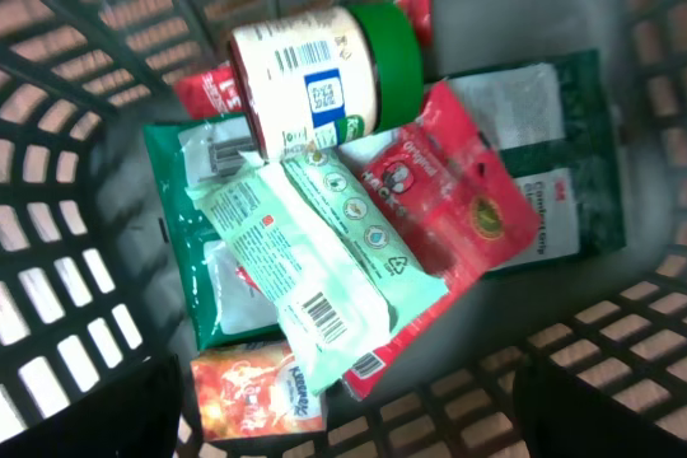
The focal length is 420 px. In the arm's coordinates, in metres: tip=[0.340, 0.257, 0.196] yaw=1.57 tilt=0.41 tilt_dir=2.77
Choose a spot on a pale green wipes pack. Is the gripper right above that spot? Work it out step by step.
Pale green wipes pack: pixel (293, 255)
Where the gripper would land: (308, 280)
Error right in the image ≈ -0.007 m
Error up in the image ≈ 0.011 m
Image right, in the arm's axes = (cos(yaw), sin(yaw)) = (cos(1.57), sin(1.57)) = (0.001, 1.000)
Image up, in the arm's axes = (-sin(yaw), cos(yaw)) = (-1.000, 0.001)
Move = error right × image right + error up × image up = -0.007 × (0.001, 1.000) + 0.011 × (-1.000, 0.001) = (-0.011, -0.007) m
Target = tip + move = (0.340, 0.257) + (-0.011, -0.007) = (0.329, 0.250) m
Length of the move = √((-0.011)² + (-0.007)²) = 0.013 m
Lined up (within 0.02 m)? 0.013 < 0.02, so yes
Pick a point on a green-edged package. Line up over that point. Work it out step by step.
Green-edged package: pixel (238, 319)
Where the gripper would land: (308, 280)
Error right in the image ≈ -0.040 m
Error up in the image ≈ -0.036 m
Image right, in the arm's axes = (cos(yaw), sin(yaw)) = (cos(1.57), sin(1.57)) = (0.001, 1.000)
Image up, in the arm's axes = (-sin(yaw), cos(yaw)) = (-1.000, 0.001)
Move = error right × image right + error up × image up = -0.040 × (0.001, 1.000) + (-0.036) × (-1.000, 0.001) = (0.036, -0.040) m
Target = tip + move = (0.340, 0.257) + (0.036, -0.040) = (0.376, 0.217) m
Length of the move = √(0.036² + (-0.040)²) = 0.054 m
Lined up before the move (within 0.02 m)? 0.054 ≥ 0.02, so no
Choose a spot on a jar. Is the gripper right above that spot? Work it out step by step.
Jar: pixel (326, 62)
Where the gripper would land: (308, 280)
Error right in the image ≈ 0.007 m
Error up in the image ≈ 0.102 m
Image right, in the arm's axes = (cos(yaw), sin(yaw)) = (cos(1.57), sin(1.57)) = (0.001, 1.000)
Image up, in the arm's axes = (-sin(yaw), cos(yaw)) = (-1.000, 0.001)
Move = error right × image right + error up × image up = 0.007 × (0.001, 1.000) + 0.102 × (-1.000, 0.001) = (-0.102, 0.007) m
Target = tip + move = (0.340, 0.257) + (-0.102, 0.007) = (0.238, 0.264) m
Length of the move = √((-0.102)² + 0.007²) = 0.102 m
Lined up (within 0.02 m)? 0.102 ≥ 0.02, so no
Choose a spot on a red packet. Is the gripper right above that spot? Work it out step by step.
Red packet: pixel (205, 89)
Where the gripper would land: (308, 280)
Error right in the image ≈ -0.056 m
Error up in the image ≈ 0.101 m
Image right, in the arm's axes = (cos(yaw), sin(yaw)) = (cos(1.57), sin(1.57)) = (0.001, 1.000)
Image up, in the arm's axes = (-sin(yaw), cos(yaw)) = (-1.000, 0.001)
Move = error right × image right + error up × image up = -0.056 × (0.001, 1.000) + 0.101 × (-1.000, 0.001) = (-0.101, -0.056) m
Target = tip + move = (0.340, 0.257) + (-0.101, -0.056) = (0.239, 0.201) m
Length of the move = √((-0.101)² + (-0.056)²) = 0.115 m
Lined up (within 0.02 m)? 0.115 ≥ 0.02, so no
